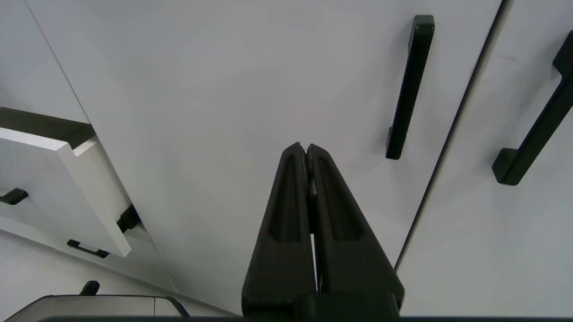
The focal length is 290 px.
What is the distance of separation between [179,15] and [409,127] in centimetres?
18.9

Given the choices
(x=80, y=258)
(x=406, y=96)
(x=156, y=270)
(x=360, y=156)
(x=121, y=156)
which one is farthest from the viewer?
(x=80, y=258)

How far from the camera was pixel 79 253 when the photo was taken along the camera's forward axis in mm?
677

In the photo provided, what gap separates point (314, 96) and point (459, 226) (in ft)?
0.569

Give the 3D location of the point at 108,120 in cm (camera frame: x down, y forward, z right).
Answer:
(-4.9, 32.8, -20.5)

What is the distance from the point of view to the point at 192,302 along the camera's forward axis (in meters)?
0.674

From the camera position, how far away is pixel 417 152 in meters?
0.221

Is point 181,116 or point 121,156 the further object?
point 121,156

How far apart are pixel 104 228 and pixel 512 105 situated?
19.76 inches

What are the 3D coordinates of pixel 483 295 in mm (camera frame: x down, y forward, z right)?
(138, 305, 204)

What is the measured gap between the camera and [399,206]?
259mm

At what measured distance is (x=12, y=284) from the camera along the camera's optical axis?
2.482 feet

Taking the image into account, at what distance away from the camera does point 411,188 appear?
0.244m

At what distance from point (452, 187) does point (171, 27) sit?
0.839 feet

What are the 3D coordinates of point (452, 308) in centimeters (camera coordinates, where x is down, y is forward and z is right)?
(16.7, 33.5, 18.9)

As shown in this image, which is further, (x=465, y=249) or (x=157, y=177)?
(x=157, y=177)

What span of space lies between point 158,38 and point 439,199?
0.877 ft

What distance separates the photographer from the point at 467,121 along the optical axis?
198mm

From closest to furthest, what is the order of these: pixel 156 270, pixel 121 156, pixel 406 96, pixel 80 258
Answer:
pixel 406 96 → pixel 121 156 → pixel 156 270 → pixel 80 258

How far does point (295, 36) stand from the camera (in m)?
0.195

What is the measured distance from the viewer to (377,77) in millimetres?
194

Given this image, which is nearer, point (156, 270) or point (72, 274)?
point (156, 270)

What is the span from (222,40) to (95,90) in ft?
0.586
